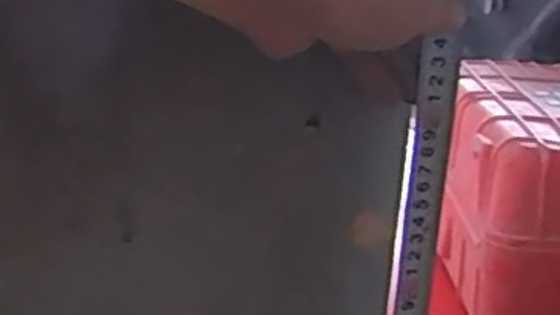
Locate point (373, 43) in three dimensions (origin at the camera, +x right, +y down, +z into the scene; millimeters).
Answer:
(43, -52, 419)

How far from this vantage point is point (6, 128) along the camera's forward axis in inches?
18.95

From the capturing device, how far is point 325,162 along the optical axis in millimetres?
514

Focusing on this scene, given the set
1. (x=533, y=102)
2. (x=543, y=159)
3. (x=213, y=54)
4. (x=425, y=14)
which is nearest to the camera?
(x=425, y=14)

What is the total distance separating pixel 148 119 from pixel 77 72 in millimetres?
44

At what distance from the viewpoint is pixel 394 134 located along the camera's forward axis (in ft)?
1.653

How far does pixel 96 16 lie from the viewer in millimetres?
460

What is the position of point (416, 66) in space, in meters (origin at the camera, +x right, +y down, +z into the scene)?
(0.072, -0.048, 0.483)

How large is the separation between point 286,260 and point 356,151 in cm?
7.6

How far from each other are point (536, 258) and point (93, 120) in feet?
1.533

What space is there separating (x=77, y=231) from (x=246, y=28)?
6.60 inches

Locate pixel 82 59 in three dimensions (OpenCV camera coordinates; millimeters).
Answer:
(-101, -50, 470)

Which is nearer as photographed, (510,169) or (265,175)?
(265,175)

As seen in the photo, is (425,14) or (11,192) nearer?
(425,14)

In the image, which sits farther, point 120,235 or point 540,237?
point 540,237

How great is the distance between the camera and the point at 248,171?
512 mm

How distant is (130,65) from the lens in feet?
1.561

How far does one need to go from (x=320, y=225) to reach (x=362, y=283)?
0.044 meters

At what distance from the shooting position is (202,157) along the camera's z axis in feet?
1.658

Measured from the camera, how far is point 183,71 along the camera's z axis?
1.580ft

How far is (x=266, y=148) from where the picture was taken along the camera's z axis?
507 mm

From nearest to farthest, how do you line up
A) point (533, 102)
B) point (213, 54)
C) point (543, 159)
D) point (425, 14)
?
1. point (425, 14)
2. point (213, 54)
3. point (543, 159)
4. point (533, 102)

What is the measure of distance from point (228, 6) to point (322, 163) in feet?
0.466
